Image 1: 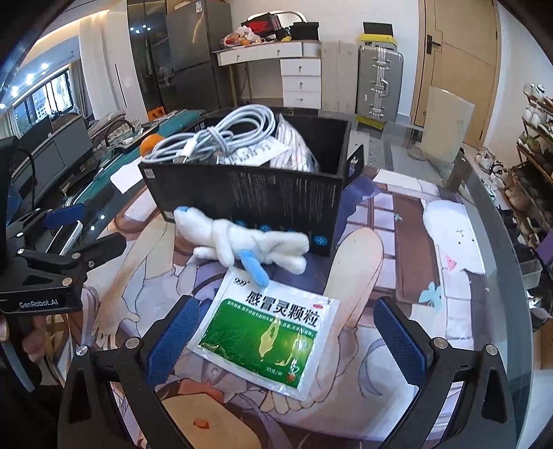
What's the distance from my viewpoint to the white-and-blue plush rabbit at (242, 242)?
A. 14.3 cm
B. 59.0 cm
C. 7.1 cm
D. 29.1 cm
A
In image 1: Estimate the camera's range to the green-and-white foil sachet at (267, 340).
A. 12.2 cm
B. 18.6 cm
A
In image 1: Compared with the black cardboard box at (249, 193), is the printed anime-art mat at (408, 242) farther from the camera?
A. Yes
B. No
A
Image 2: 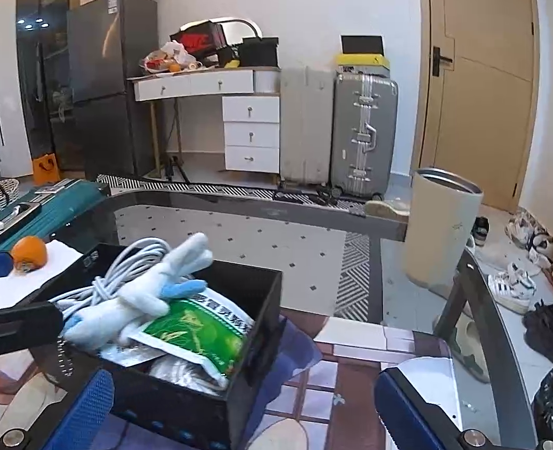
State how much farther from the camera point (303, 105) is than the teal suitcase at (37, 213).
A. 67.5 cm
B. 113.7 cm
B
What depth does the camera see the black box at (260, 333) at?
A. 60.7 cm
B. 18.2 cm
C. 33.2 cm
B
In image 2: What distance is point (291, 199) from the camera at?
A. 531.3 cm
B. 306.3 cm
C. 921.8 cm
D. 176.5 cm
D
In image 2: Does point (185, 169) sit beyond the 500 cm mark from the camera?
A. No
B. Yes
A
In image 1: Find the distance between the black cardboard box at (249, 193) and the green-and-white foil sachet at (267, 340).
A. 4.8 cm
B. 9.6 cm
B
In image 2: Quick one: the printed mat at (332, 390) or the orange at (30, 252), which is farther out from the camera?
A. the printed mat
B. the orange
B
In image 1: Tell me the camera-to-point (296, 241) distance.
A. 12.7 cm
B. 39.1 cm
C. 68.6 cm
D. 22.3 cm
A
